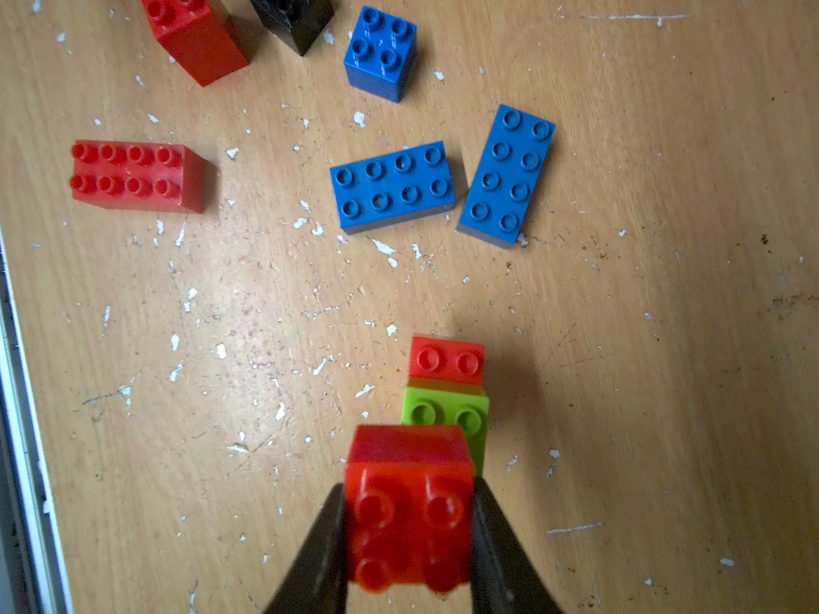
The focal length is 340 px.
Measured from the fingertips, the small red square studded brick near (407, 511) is 0.016 metres away.
